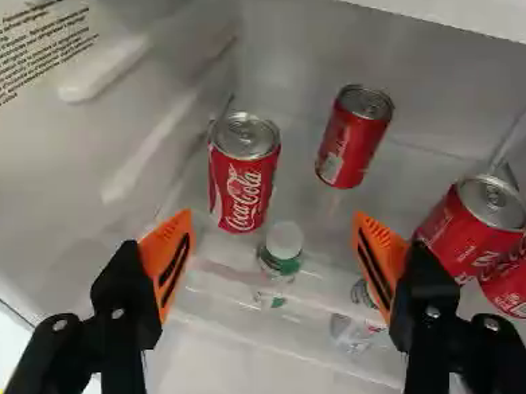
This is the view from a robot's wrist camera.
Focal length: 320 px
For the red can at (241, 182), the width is 5.3 centimeters.
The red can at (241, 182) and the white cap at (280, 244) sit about 12.3 centimeters from each other.
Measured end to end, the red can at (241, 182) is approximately 11.1 centimeters.
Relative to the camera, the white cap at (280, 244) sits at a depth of 34.5 centimeters.
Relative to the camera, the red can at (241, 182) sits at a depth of 25.0 centimeters.
